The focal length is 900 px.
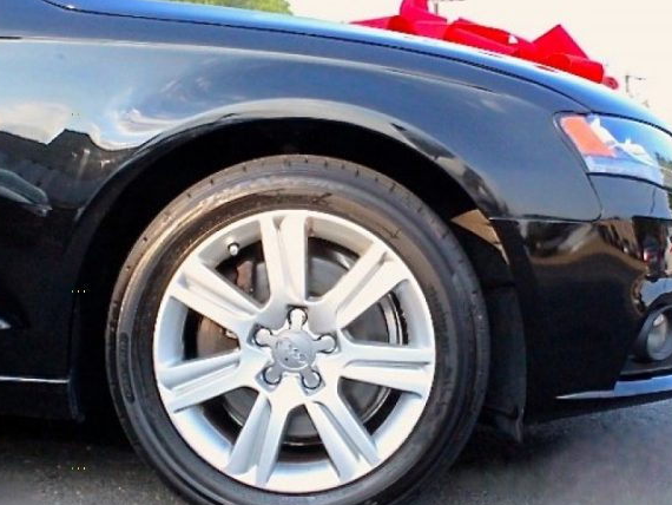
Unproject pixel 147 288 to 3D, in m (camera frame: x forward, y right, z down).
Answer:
(2.02, -0.43, 0.08)

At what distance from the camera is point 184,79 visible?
201 cm

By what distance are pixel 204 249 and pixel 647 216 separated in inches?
39.9

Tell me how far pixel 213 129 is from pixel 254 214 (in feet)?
0.69

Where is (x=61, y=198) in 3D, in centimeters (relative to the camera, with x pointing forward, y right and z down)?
(199, -61, -12)

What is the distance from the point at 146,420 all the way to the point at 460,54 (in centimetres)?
112

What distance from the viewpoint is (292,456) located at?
2111 millimetres

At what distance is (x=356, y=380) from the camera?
204 cm

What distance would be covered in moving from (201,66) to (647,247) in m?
1.09

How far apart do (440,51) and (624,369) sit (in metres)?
0.85

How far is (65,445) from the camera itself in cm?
256

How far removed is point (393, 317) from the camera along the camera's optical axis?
2089 millimetres

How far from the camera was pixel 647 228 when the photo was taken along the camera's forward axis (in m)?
2.06

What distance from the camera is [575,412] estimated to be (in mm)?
2084

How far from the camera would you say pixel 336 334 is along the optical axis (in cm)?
202

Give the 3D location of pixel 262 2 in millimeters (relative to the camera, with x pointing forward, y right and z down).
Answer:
(28307, -2344, -7934)

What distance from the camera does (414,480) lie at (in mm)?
2010

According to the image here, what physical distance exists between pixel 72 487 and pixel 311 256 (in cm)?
87
